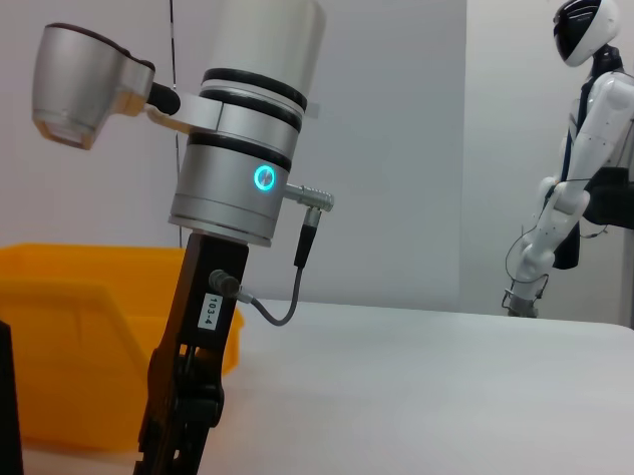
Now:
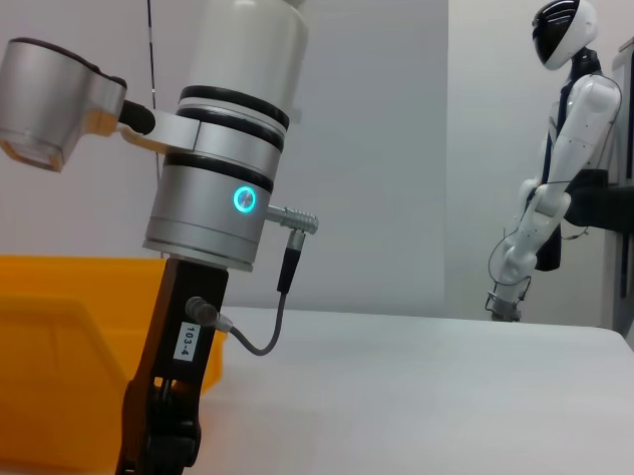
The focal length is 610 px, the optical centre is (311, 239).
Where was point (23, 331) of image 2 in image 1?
[49, 314]
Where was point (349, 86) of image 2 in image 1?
[367, 82]
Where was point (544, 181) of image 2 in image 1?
[563, 179]
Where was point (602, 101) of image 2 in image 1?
[623, 99]
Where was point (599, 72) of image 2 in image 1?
[621, 69]
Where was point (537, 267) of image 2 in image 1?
[554, 265]
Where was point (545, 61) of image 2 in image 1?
[566, 58]
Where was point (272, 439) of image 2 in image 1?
[286, 424]
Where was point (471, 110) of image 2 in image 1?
[491, 107]
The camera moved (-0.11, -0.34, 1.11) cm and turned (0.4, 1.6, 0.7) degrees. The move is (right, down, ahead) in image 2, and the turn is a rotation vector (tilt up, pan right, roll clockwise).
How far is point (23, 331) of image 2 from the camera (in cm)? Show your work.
Same point in image 1: (49, 314)
Lens distortion: small
Corrected for the turn = (49, 314) rotated by (-0.4, -1.6, -0.7) degrees = (29, 323)
Parallax in y = 323 - 331 = -8 px, too small to triangulate
Depth by eye ≈ 38.3 cm
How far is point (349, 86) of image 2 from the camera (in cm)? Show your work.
Same point in image 1: (367, 82)
Lens distortion: small
Corrected for the turn = (367, 82) rotated by (-0.4, -1.6, -0.7) degrees = (348, 86)
Parallax in x = 348 - 349 = -1 px, too small to triangulate
Depth by eye ≈ 78.6 cm
